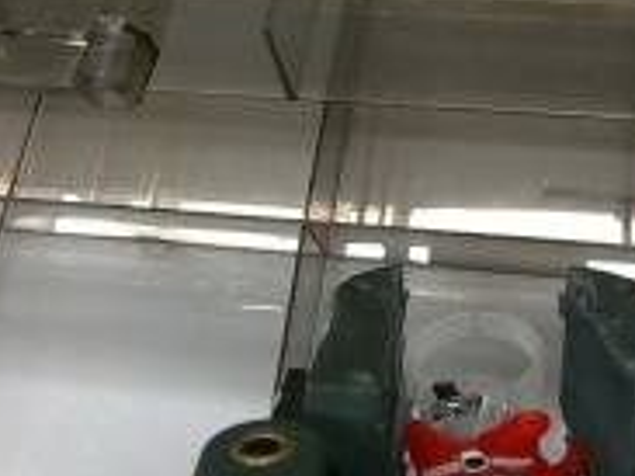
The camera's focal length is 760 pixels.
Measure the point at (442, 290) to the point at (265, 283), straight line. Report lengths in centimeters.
3.6
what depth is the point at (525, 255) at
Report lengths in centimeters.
14.7
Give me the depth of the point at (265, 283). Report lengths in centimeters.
15.7
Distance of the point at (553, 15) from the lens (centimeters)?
9.6
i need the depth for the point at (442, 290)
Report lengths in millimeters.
148
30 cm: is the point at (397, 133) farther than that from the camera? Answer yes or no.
No.
